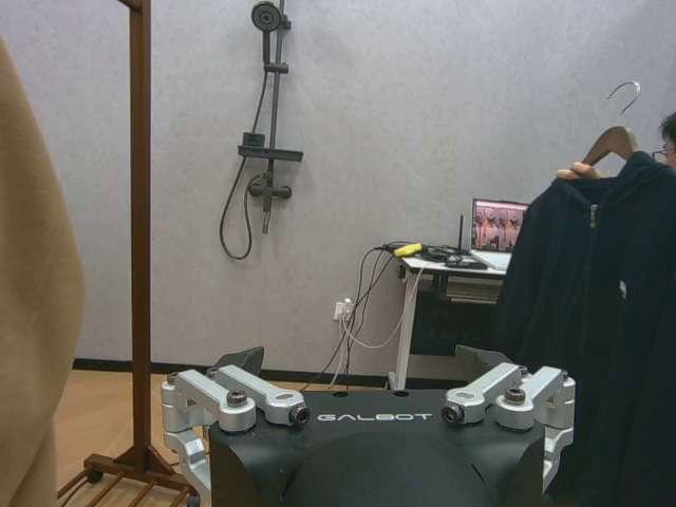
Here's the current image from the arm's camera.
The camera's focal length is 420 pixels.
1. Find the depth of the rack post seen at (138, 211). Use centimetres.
About 110.1 cm from the camera.
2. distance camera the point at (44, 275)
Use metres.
Estimated at 0.496 m.
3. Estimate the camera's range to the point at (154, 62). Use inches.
Its depth is about 69.4 in.
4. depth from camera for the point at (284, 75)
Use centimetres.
About 180.3 cm.
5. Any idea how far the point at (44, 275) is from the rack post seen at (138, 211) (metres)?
That's roughly 0.648 m.
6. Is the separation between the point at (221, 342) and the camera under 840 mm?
no
